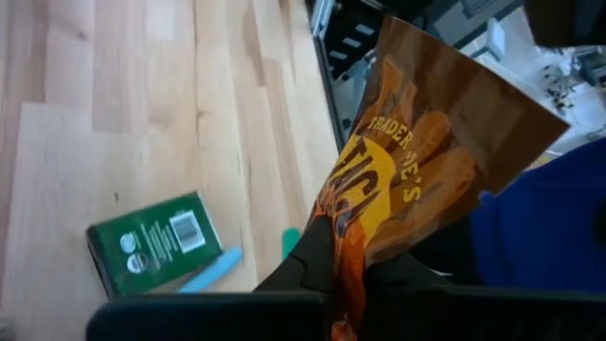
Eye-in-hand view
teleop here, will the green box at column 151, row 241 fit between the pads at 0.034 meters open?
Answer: nope
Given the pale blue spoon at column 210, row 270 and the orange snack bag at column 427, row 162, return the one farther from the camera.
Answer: pale blue spoon
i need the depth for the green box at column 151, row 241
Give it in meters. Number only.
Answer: 0.225
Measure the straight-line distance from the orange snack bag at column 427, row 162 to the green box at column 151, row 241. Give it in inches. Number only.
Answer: 8.5
